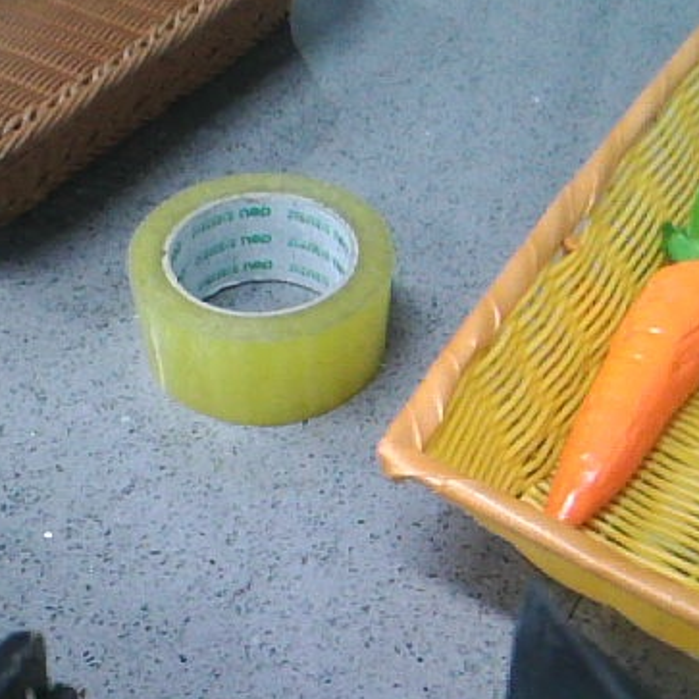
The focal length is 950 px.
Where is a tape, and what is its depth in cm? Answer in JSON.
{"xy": [285, 364], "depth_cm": 36.9}
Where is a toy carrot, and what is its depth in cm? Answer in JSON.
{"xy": [667, 341], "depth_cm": 36.0}
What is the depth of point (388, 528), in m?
0.359
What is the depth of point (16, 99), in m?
0.543
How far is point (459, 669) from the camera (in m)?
0.321
